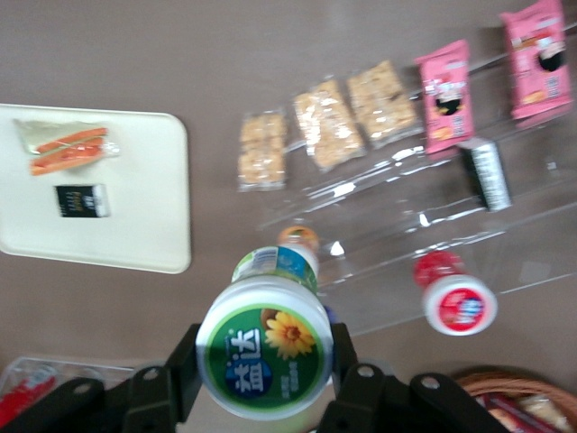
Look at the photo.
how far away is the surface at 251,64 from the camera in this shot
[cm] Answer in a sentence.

In camera coordinates, the surface at 251,64 has a depth of 49.9 centimetres.

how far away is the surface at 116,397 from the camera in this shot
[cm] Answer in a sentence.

In camera coordinates, the surface at 116,397 has a depth of 10.3 centimetres.

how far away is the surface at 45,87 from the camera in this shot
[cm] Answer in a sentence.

In camera coordinates, the surface at 45,87 has a depth of 55.1 centimetres.

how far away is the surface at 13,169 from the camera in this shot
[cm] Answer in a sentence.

In camera coordinates, the surface at 13,169 has a depth of 59.8 centimetres.

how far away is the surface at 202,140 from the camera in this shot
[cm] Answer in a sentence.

In camera coordinates, the surface at 202,140 has a depth of 54.0 centimetres.

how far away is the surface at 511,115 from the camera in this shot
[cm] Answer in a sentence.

In camera coordinates, the surface at 511,115 has a depth of 47.0 centimetres.

